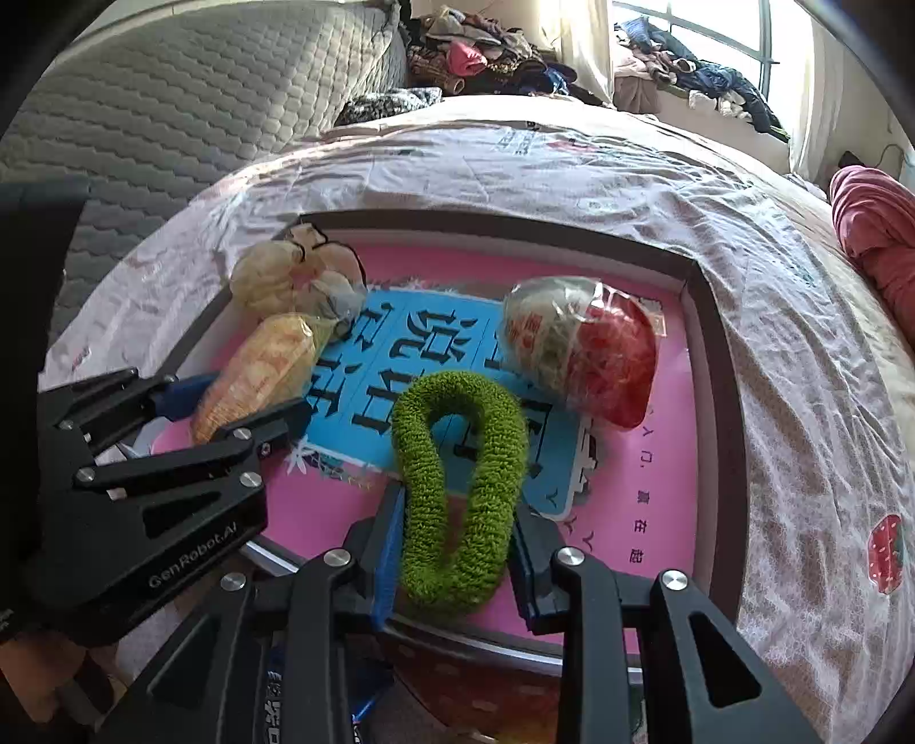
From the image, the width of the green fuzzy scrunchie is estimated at 4 cm.
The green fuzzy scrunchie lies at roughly 9 cm from the camera.
